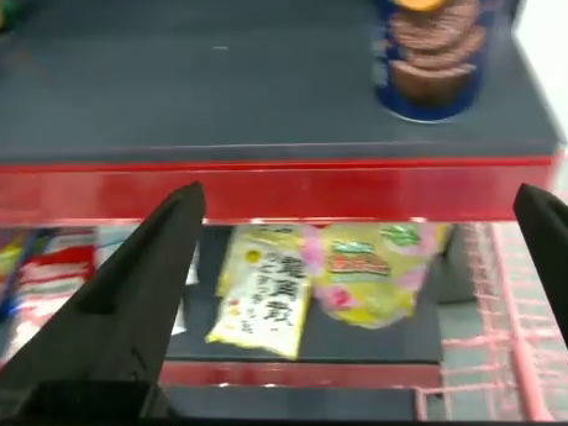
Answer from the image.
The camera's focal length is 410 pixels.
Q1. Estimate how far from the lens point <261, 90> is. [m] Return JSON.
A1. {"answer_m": 0.264}

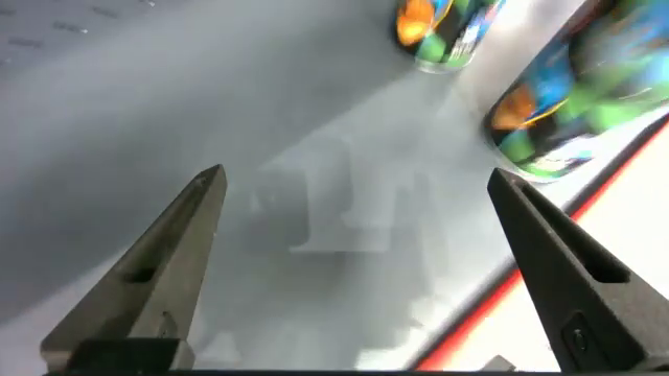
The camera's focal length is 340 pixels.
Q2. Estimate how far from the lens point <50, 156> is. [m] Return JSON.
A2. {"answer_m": 0.216}

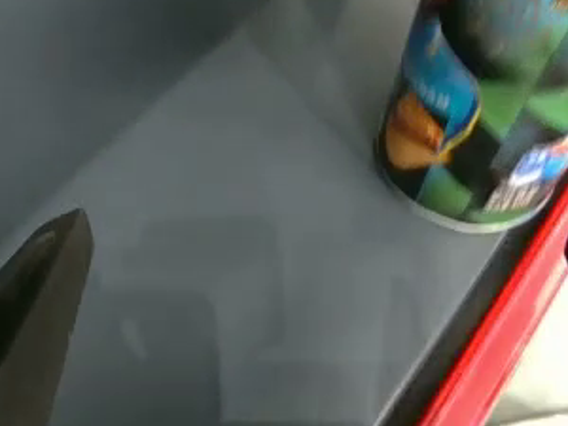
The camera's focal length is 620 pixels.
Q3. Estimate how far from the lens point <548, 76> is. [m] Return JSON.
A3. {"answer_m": 0.155}

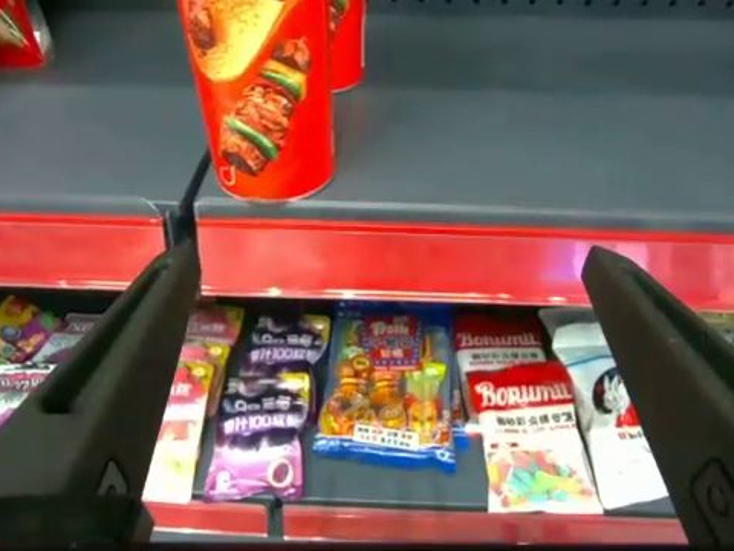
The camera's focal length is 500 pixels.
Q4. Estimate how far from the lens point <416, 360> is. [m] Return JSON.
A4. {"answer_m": 0.658}

